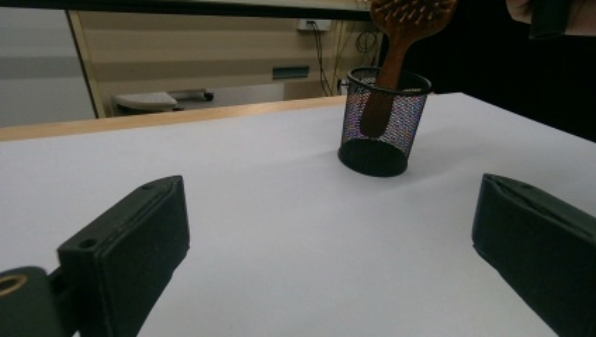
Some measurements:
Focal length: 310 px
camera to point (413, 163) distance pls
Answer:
It's roughly 36.8 centimeters from the lens.
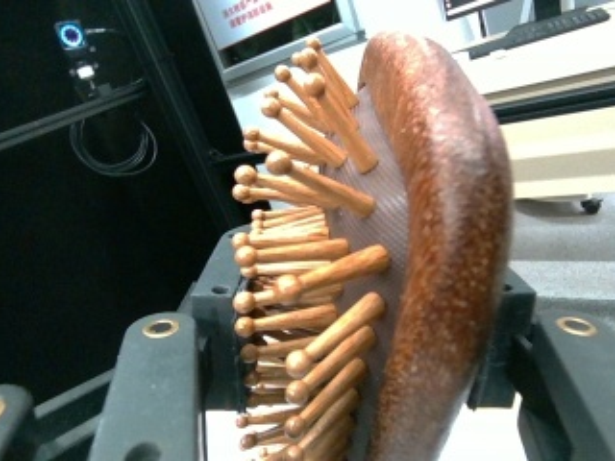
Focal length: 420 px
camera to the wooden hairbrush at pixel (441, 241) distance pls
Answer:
It's roughly 5.6 centimeters from the lens.
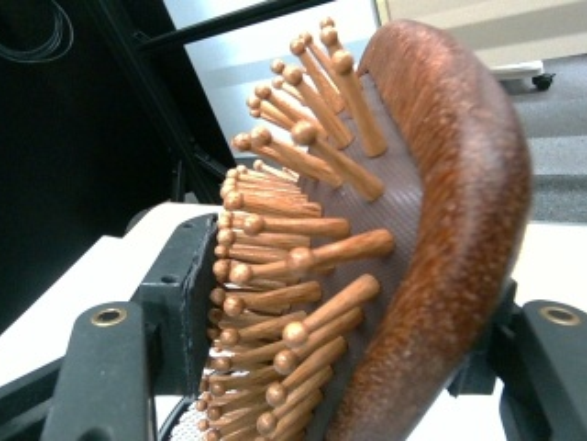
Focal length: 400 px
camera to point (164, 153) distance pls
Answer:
It's roughly 154.7 centimeters from the lens.
